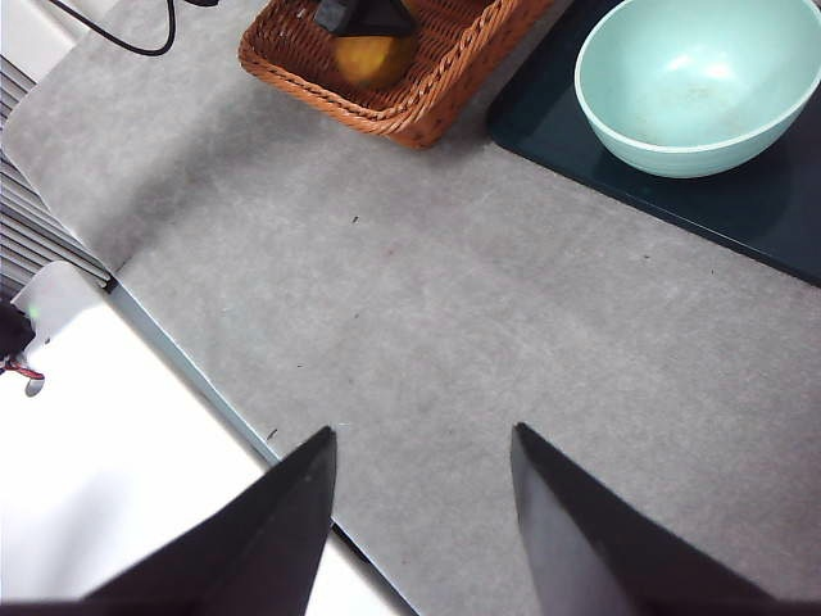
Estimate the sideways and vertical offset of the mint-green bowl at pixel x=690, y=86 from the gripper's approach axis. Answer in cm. Right by 16.4 centimeters, up by 6.9 centimeters.
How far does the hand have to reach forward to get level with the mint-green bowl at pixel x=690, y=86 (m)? About 0.274 meters.
